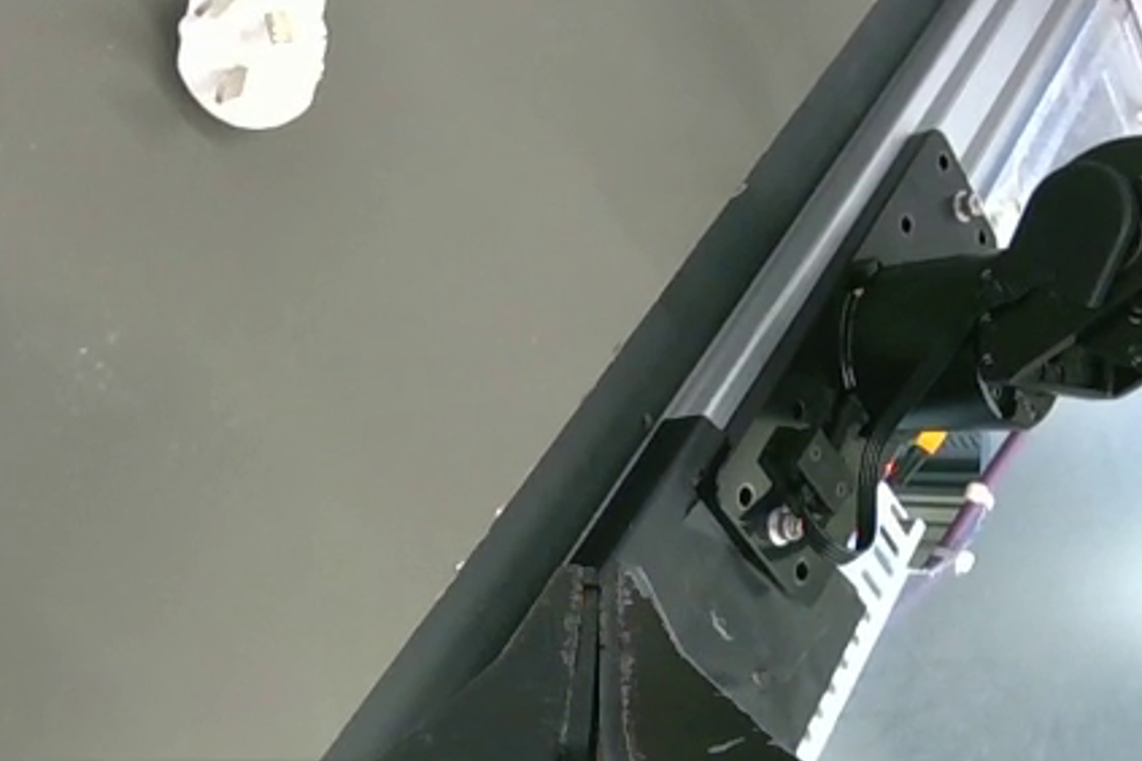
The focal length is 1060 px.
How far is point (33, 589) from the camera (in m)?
0.22
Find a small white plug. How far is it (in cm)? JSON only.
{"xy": [249, 55], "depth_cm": 23.2}
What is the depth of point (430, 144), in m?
0.28
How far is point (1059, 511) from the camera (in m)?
0.52
